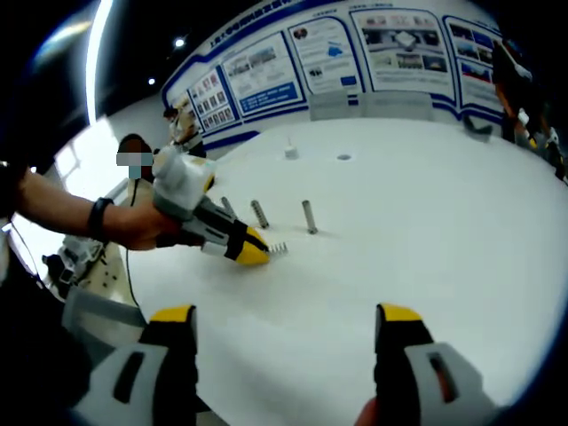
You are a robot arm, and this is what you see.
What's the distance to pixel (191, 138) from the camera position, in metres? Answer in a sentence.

Pixel (191, 138) sits 2.116 metres from the camera.

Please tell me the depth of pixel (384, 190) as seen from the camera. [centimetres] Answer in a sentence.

In camera coordinates, pixel (384, 190) has a depth of 32.8 centimetres.

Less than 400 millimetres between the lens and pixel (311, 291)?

Yes.

